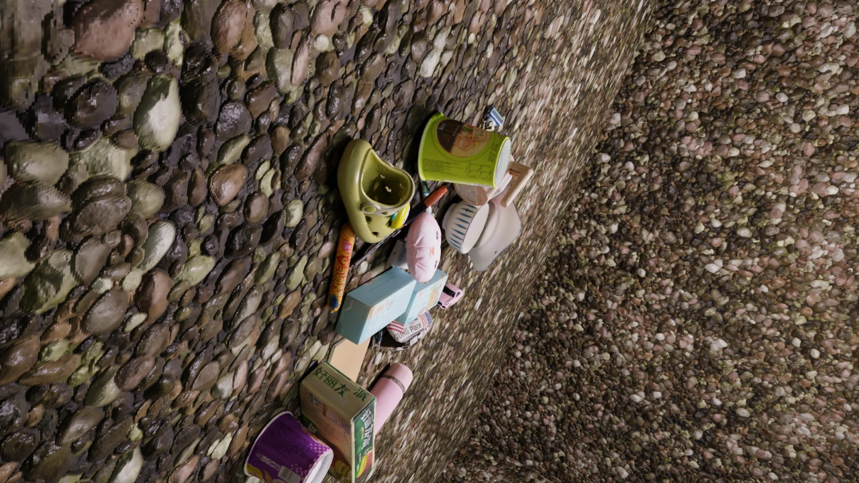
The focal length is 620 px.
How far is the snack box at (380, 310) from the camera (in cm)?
104.6
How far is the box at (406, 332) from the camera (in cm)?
126.4
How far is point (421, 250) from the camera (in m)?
1.06
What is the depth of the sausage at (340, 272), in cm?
88.0
